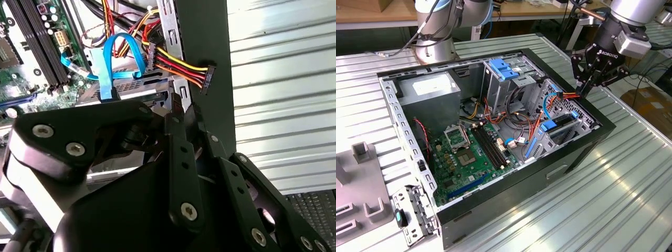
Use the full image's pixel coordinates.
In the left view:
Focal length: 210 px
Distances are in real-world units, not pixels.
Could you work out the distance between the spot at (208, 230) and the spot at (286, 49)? 0.35 m.
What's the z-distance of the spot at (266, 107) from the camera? 0.39 m.
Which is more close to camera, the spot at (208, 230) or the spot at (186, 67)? The spot at (208, 230).
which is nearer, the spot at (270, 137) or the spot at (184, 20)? The spot at (184, 20).
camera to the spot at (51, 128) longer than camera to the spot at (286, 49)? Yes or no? No.
